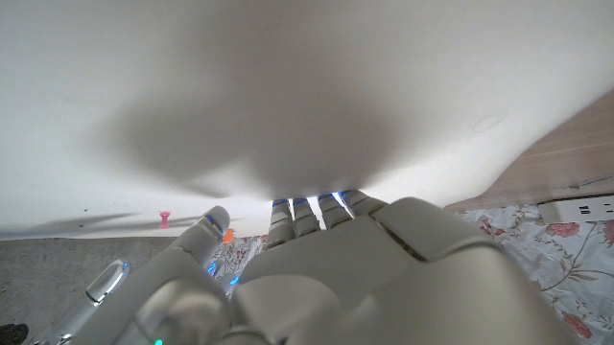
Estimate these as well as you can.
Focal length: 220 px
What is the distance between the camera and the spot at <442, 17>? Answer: 39 millimetres
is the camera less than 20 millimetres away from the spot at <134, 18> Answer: no
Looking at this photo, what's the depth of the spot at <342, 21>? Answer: 36 millimetres
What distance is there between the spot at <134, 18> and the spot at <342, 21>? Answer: 34 millimetres
